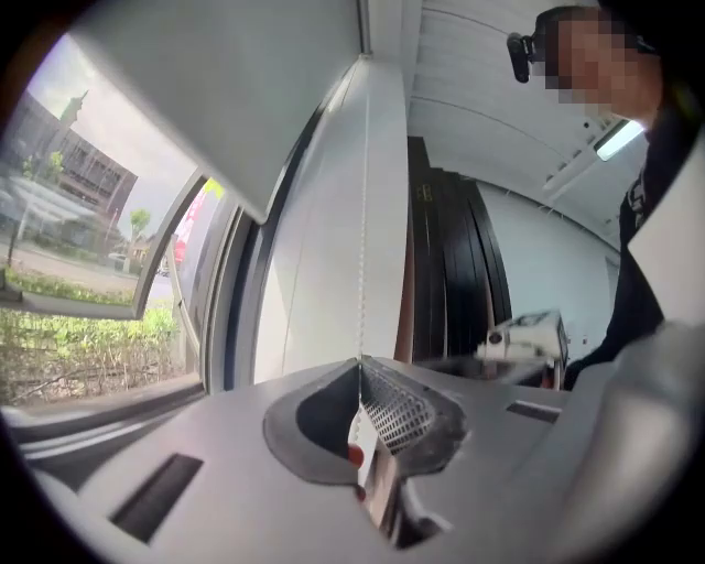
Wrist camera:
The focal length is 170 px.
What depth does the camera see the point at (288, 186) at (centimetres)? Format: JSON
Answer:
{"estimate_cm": 30.1}
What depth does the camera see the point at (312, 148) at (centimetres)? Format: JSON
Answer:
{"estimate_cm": 33.3}
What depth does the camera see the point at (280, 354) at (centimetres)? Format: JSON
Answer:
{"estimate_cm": 25.5}
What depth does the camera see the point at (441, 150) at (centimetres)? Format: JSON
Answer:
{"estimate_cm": 120.5}
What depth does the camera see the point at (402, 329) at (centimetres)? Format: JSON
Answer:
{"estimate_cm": 30.6}
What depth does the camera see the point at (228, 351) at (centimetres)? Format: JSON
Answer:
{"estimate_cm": 22.9}
